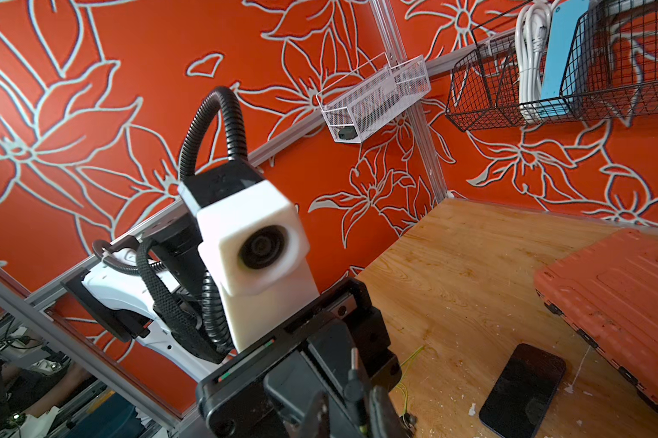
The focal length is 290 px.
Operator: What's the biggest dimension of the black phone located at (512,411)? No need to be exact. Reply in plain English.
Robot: 6 inches.
